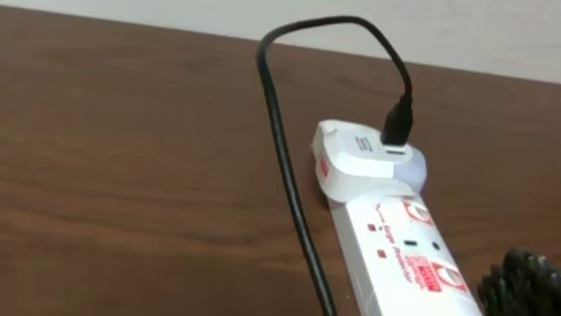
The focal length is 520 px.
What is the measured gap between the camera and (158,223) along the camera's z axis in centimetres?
33.6

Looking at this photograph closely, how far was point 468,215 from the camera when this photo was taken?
42.6 cm

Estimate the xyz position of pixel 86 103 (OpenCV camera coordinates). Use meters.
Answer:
(-0.165, -0.046, 0.427)

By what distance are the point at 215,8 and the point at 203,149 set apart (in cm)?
24.9

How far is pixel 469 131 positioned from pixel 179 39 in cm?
31.7

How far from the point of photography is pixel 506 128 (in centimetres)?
56.2

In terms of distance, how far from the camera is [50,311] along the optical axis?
26.7 cm

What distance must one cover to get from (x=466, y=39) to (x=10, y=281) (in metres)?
0.567

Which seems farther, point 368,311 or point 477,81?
point 477,81

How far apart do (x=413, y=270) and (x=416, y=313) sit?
0.102 ft

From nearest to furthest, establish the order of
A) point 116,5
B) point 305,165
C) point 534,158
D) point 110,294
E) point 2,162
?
point 110,294, point 2,162, point 305,165, point 534,158, point 116,5

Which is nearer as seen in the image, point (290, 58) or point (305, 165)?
point (305, 165)

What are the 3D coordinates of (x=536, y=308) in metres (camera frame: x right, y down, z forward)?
(0.039, 0.023, 0.087)

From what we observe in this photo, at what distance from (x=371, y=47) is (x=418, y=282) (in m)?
0.390

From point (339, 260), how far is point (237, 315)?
8.2 centimetres

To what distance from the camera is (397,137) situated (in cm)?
36.5

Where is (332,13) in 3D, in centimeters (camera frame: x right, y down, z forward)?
(6.0, -17.0, 61.2)

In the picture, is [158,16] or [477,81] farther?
[477,81]

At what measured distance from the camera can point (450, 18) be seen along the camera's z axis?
632mm

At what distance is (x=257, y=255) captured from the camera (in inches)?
13.07

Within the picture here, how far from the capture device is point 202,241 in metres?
0.331

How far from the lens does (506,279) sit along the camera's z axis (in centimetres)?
9.5

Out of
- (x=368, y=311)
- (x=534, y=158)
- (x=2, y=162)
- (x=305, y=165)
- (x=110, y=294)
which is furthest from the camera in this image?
(x=534, y=158)
